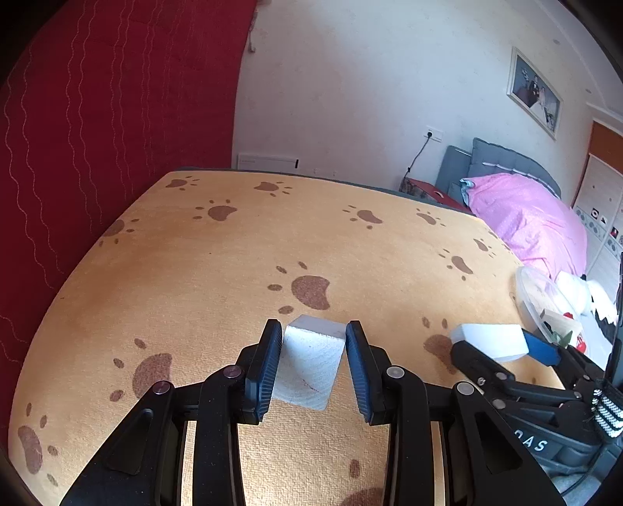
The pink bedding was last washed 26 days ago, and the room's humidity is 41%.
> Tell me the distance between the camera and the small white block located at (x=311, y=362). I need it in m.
About 0.107 meters.
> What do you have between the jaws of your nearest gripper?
A white block is between the jaws.
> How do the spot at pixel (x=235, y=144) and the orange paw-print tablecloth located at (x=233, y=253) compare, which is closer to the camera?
The orange paw-print tablecloth located at (x=233, y=253).
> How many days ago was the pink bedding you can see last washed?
It was last washed 26 days ago.
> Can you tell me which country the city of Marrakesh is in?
Morocco
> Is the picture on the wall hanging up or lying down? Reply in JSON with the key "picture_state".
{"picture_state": "hanging up"}
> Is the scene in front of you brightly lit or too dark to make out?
The scene is well lit, and things are easy to make out.
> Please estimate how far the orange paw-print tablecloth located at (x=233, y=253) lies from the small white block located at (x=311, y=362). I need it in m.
About 0.167 meters.
